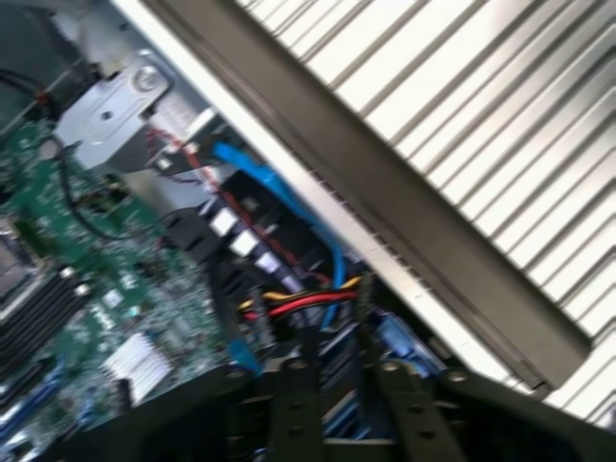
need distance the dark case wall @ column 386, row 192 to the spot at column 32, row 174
35.2cm
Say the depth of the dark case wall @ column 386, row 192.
17.2cm
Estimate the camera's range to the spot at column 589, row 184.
33.5cm
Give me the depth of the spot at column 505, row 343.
16.2cm
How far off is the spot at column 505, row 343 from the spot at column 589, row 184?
25.8cm
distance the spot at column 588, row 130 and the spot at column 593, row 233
9.4cm
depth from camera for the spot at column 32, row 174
35.6cm
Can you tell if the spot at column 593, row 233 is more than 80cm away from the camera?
no
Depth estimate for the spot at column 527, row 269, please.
33.2cm
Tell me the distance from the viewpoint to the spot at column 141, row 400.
32.4cm
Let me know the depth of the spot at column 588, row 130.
33.9cm
